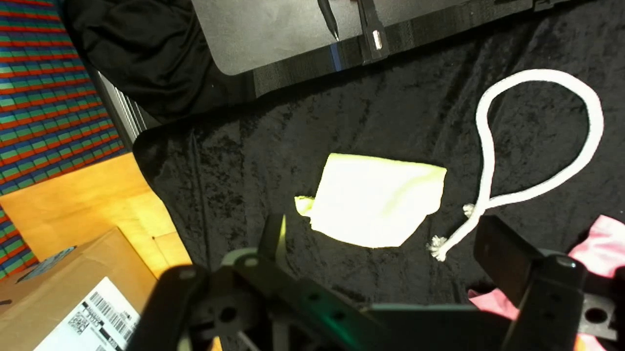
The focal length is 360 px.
**Work out which of the spot at (x=285, y=287) and the spot at (x=271, y=149) is closer to the camera.**
spot at (x=285, y=287)

**How far away does the spot at (x=362, y=182) sit from the point where this was shot? I need it in mm. Leave out the unit.**
508

**What depth does the camera see the spot at (x=290, y=90) at? I need it in mm. Leave out the unit.**
522

**Estimate the distance that separates the spot at (x=271, y=149) and the spot at (x=291, y=205). I need it in mm. Leave out the unit.**
96

**Depth to the spot at (x=463, y=233), please. I need it in mm. Leave out the unit.**
551

